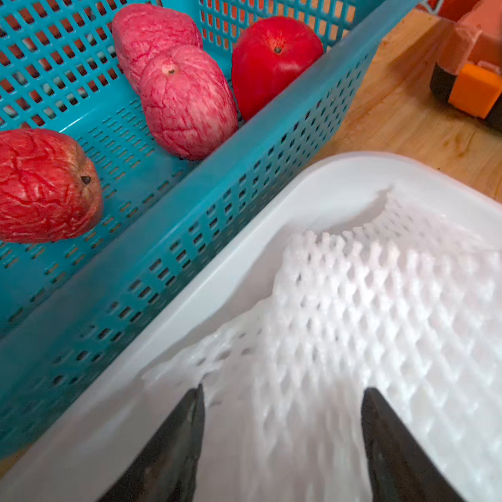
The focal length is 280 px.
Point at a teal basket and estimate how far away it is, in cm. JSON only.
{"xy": [43, 344], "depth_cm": 7.3}
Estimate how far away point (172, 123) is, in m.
0.19
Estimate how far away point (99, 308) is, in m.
0.08
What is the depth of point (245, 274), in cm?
13.1
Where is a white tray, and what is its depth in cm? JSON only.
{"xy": [82, 441], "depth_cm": 10.1}
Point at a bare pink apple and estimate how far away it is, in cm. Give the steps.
Pixel: (185, 93)
Edge pixels: (147, 122), (227, 84)
Span in the image = √((227 - 147)² + (122 - 84)²) = 89 px
Real span ≈ 6.3 cm
Depth = focal length × real span / span in the image = 280 × 6.3 / 89 = 19.8 cm
